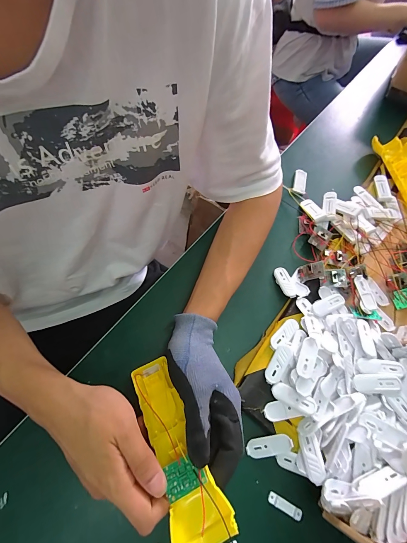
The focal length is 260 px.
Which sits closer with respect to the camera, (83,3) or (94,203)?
(83,3)

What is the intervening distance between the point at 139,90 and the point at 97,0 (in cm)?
6.1

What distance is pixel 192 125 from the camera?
0.268 meters

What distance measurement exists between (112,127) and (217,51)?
113 mm

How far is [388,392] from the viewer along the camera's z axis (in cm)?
28.9

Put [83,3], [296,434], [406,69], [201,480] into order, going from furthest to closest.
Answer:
[406,69], [296,434], [201,480], [83,3]

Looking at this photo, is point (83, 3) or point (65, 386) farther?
point (65, 386)

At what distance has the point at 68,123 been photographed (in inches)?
9.45

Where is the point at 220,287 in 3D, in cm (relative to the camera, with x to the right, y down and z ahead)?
(2.0, 1.8, 31.2)

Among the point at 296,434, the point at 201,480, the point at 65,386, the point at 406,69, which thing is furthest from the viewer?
the point at 406,69

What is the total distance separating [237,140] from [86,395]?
30.1 centimetres

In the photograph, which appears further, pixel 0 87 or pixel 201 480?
pixel 201 480

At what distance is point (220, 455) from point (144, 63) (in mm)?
343

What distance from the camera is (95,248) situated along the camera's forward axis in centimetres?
37.7

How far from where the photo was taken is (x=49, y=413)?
9.34 inches

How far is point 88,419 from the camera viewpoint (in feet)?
0.750

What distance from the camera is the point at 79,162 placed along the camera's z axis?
0.888 feet

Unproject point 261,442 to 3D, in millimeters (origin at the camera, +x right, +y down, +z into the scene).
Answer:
(64, 189, 291)

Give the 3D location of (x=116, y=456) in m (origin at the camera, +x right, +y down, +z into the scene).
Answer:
(-0.072, 0.154, 0.219)

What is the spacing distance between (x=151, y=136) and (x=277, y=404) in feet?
1.037

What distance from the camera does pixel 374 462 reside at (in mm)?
263

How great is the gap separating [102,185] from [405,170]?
52.1 centimetres

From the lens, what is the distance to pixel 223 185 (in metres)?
0.348
